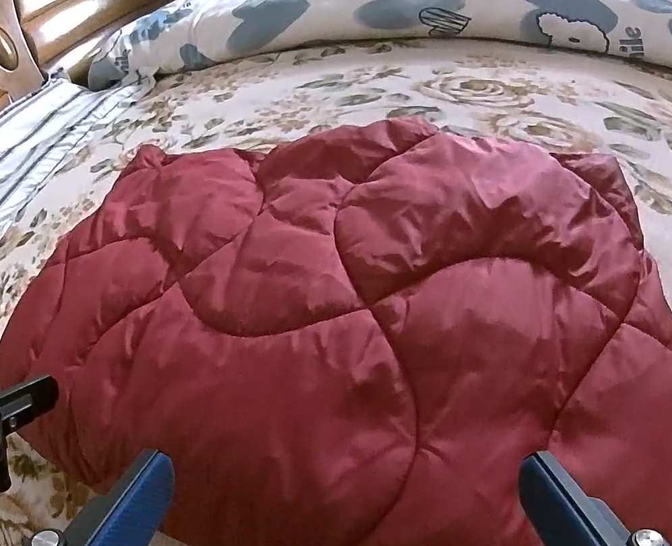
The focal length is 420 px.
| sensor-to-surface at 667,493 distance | 11.7 centimetres |
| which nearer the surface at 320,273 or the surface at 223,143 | the surface at 320,273 |
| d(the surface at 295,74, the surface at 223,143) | 26.4 centimetres |
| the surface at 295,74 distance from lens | 75.3 centimetres |
